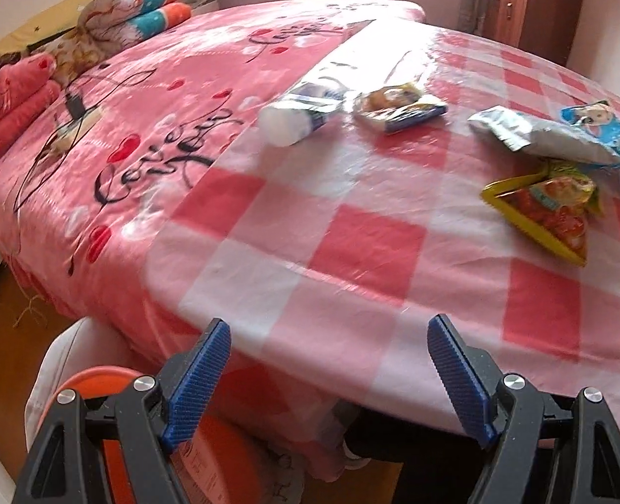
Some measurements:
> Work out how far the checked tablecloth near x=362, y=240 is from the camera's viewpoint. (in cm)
around 17.4 centimetres
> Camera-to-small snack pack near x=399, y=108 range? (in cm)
around 23.0 centimetres
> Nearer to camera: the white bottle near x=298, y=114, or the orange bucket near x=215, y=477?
the orange bucket
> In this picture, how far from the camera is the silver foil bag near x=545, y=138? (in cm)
around 15.0 centimetres
